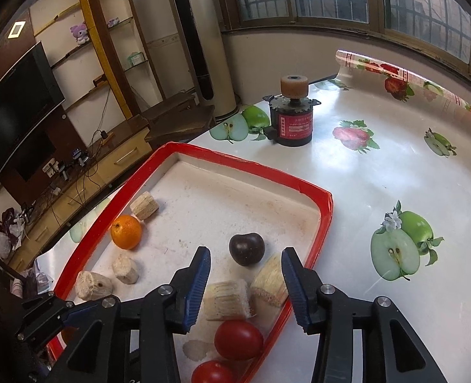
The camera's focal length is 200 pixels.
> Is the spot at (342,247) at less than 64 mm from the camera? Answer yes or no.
No.
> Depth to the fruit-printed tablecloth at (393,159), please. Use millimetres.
206 mm.
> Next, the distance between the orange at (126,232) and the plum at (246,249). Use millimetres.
117 mm.
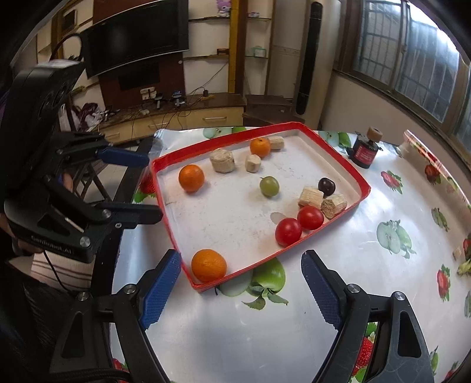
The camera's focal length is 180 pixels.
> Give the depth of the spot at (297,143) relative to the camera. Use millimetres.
338 mm.
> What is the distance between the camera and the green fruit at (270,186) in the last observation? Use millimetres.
239 mm.
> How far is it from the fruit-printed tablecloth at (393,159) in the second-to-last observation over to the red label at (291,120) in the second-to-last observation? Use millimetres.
154 mm.
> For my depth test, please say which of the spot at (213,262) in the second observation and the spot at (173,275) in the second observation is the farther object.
The spot at (213,262) in the second observation.
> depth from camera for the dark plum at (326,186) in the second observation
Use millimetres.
246 mm.
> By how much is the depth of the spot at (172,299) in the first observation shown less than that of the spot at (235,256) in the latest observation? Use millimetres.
126 mm.
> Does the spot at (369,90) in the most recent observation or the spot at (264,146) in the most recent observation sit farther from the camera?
The spot at (369,90) in the most recent observation.
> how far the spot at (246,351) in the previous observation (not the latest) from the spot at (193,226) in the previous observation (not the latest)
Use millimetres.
125 mm.
